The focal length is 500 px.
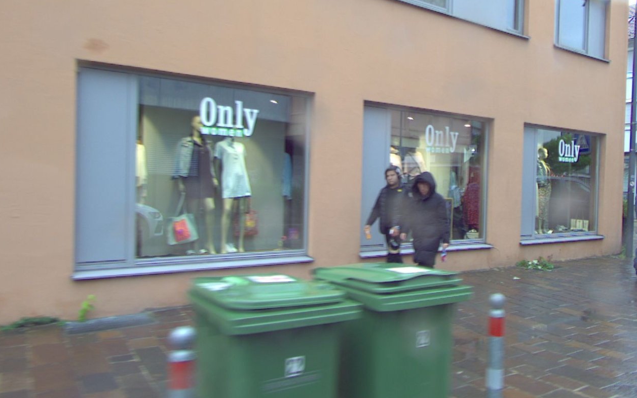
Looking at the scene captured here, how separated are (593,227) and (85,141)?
34.8ft

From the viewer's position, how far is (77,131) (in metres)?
5.43

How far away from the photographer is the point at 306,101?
6.95m

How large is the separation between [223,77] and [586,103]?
834 cm

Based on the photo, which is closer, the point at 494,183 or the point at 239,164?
the point at 239,164

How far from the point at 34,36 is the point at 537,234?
9203 mm

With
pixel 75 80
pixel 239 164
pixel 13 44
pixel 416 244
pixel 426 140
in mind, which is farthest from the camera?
pixel 426 140

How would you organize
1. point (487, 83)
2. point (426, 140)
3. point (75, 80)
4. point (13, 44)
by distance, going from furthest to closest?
point (487, 83) → point (426, 140) → point (75, 80) → point (13, 44)

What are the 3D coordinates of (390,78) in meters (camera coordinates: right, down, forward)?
(1.13, -1.79, 7.65)

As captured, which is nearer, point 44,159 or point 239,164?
point 44,159

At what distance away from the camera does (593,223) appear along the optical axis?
37.0 feet

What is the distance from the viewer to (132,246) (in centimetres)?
615

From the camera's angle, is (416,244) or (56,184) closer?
(56,184)

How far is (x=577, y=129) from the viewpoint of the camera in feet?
35.4

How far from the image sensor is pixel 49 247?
17.1 feet

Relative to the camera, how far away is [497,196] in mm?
9206

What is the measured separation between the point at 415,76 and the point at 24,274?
235 inches

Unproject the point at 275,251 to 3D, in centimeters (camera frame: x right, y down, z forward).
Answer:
(-58, 69, 682)

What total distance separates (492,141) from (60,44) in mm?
7052

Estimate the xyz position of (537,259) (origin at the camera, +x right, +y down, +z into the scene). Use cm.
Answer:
(422, 112, 954)

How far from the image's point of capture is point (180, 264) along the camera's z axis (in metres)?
6.09

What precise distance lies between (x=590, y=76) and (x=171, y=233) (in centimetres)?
937

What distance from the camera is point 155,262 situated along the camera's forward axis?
5961mm
